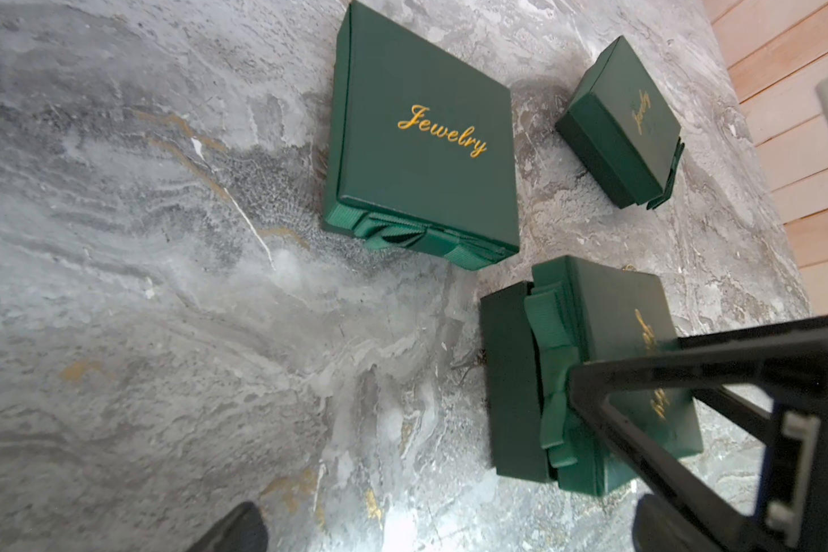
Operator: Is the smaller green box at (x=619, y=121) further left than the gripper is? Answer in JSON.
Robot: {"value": false}
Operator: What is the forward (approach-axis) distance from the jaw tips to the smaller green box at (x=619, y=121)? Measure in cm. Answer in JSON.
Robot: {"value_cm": 20.8}
